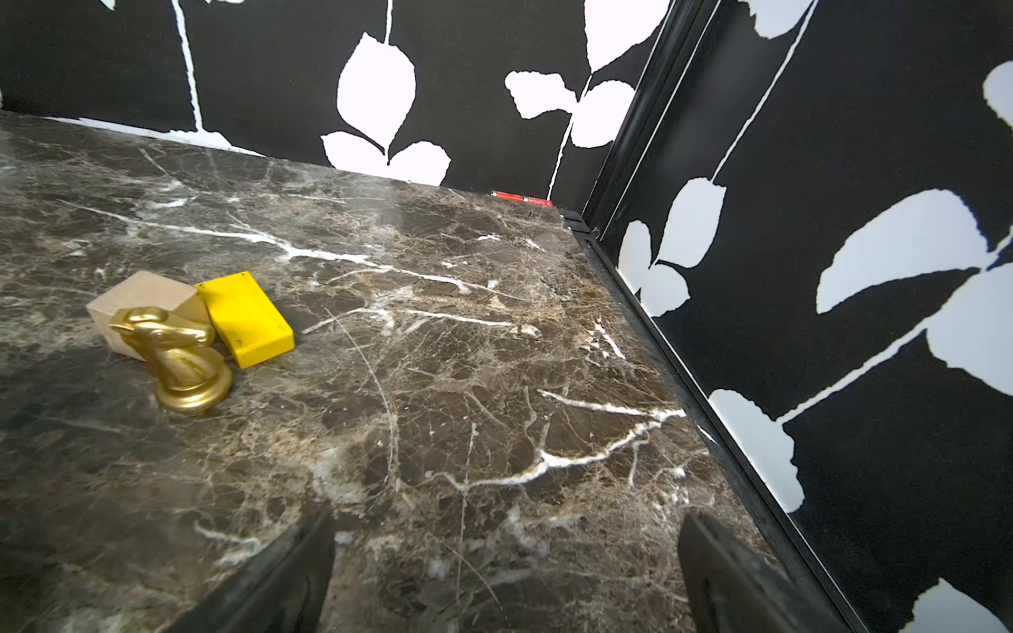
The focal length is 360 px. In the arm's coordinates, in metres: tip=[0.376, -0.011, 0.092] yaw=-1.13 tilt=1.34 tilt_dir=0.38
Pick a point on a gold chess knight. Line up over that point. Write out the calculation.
Gold chess knight: at (182, 356)
Spot straight below the gripper: (455, 614)
Gap right in the image ≈ -0.136 m
Gap up in the image ≈ 0.072 m
Image right, in the arm's axes = (cos(yaw), sin(yaw)) = (cos(-1.13), sin(-1.13)) = (0.427, -0.904)
Image up, in the arm's axes = (-sin(yaw), cos(yaw)) = (0.904, 0.427)
Move = gap right × image right + gap up × image up = -0.136 × (0.427, -0.904) + 0.072 × (0.904, 0.427) = (0.007, 0.154) m
New position = tip + move = (0.376, -0.011) + (0.007, 0.154) = (0.383, 0.143) m
Distance to move = √(0.007² + 0.154²) = 0.154 m
Lined up before moving (within 0.02 m)? 0.154 ≥ 0.02, so no
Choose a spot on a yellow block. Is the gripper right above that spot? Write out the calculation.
Yellow block: at (246, 318)
Spot straight below the gripper: (455, 614)
Gap right in the image ≈ -0.134 m
Gap up in the image ≈ 0.114 m
Image right, in the arm's axes = (cos(yaw), sin(yaw)) = (cos(-1.13), sin(-1.13)) = (0.427, -0.904)
Image up, in the arm's axes = (-sin(yaw), cos(yaw)) = (0.904, 0.427)
Move = gap right × image right + gap up × image up = -0.134 × (0.427, -0.904) + 0.114 × (0.904, 0.427) = (0.046, 0.170) m
New position = tip + move = (0.376, -0.011) + (0.046, 0.170) = (0.422, 0.159) m
Distance to move = √(0.046² + 0.170²) = 0.176 m
Lined up (within 0.02 m)? 0.176 ≥ 0.02, so no
